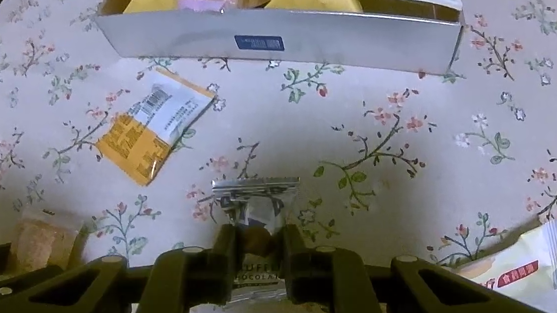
line length the yellow packet at (154,129) to the box at (276,39) = 0.095 m
depth to the box = 0.226 m
max dimension of the yellow packet = 0.070 m
the yellow packet z-depth = 0.227 m
